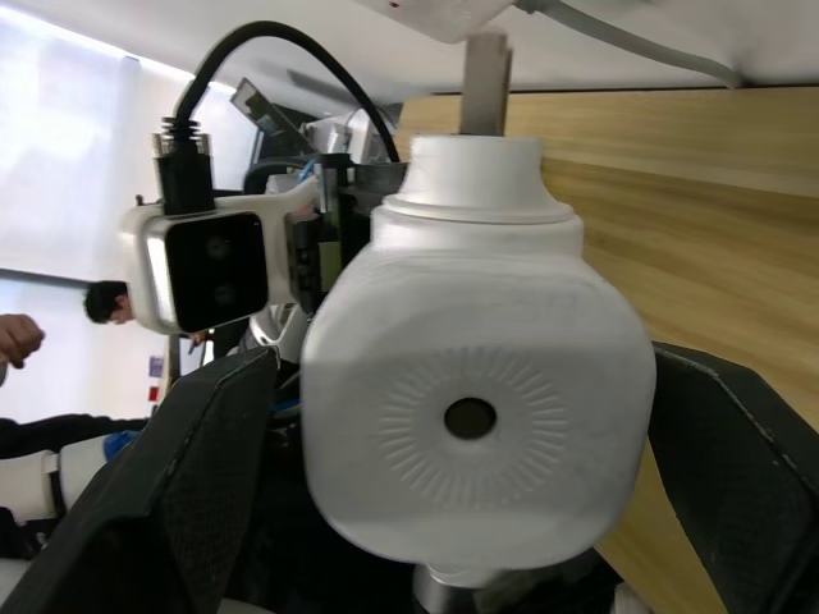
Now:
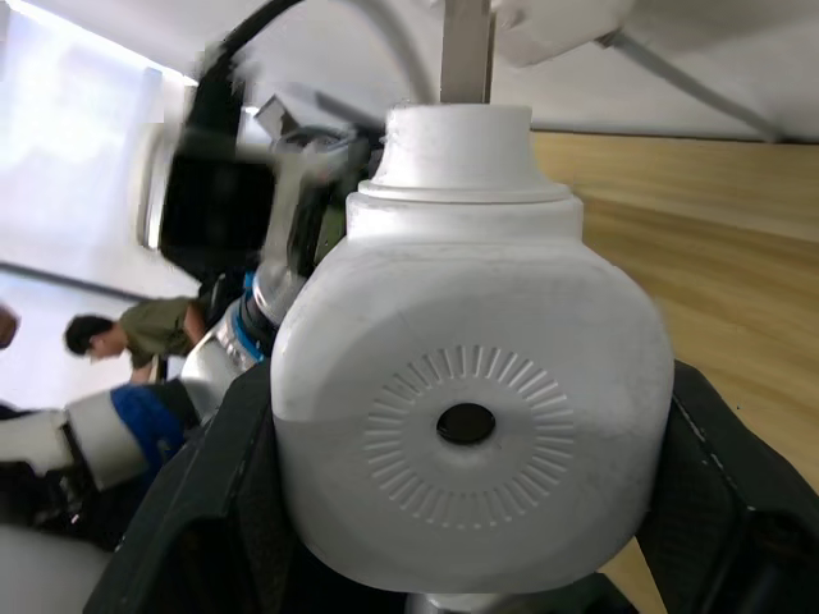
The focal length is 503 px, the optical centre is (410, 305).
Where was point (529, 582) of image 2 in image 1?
on the gripper
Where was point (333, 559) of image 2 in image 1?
on the gripper
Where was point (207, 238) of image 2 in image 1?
moved
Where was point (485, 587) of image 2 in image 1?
on the gripper
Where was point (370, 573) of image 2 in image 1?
on the gripper
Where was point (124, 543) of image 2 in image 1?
on the gripper
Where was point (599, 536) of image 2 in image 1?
on the gripper
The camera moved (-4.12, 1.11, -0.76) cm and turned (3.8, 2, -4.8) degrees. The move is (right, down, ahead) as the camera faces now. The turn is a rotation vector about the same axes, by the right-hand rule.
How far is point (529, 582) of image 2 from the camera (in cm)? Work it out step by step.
Match in image 1: it moves with the camera, so can't triangulate
Estimated depth ≈ 8.1 cm
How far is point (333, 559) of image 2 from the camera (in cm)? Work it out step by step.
Match in image 1: it moves with the camera, so can't triangulate
Estimated depth ≈ 7.9 cm
